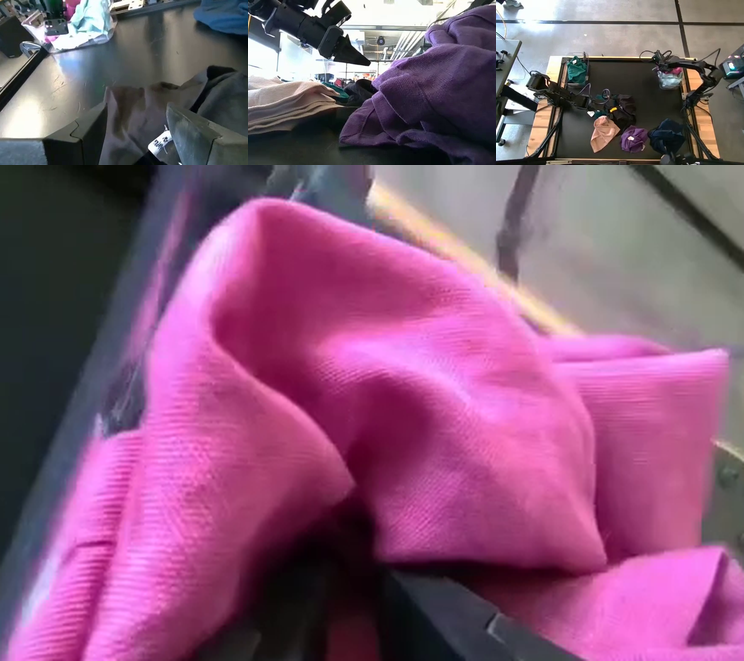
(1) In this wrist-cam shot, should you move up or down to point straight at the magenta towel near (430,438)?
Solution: up
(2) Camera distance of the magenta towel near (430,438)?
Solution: about 86 mm
